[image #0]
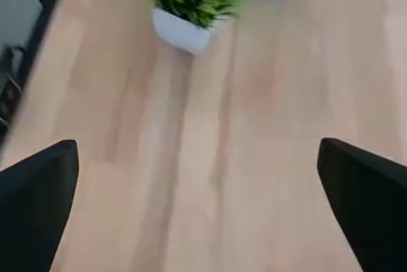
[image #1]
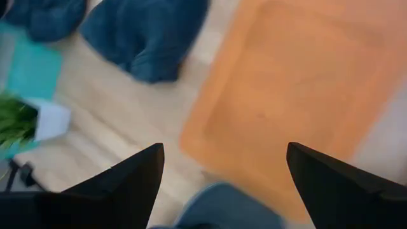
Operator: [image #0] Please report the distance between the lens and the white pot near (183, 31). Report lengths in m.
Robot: That's 0.402 m.
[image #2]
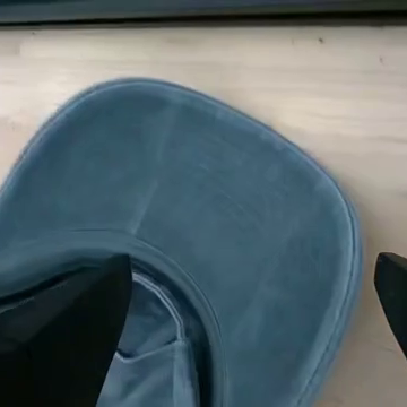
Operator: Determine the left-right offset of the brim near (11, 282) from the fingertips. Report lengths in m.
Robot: It's 0.112 m to the left.
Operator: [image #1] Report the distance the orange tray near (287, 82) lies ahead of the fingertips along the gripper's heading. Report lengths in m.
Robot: About 0.190 m along the axis.
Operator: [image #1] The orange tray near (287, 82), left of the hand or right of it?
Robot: The answer is right.
